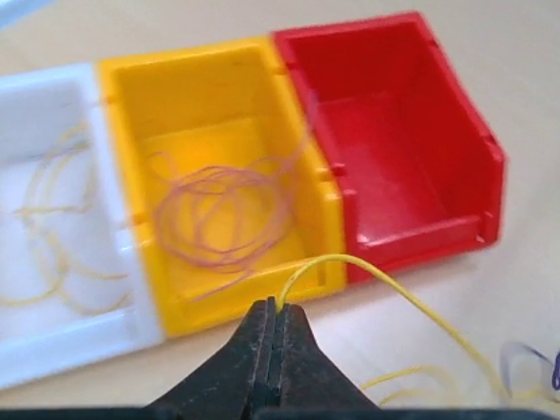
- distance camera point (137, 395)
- Roughly 12.9 in.
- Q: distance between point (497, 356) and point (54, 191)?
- Close to 13.3 in.
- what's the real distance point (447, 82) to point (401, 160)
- Best guess: 3.0 in.
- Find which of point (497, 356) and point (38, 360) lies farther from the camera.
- The more distant is point (497, 356).
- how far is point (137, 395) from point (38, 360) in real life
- Straight line: 2.5 in.
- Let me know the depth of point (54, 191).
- Looks like 15.2 in.
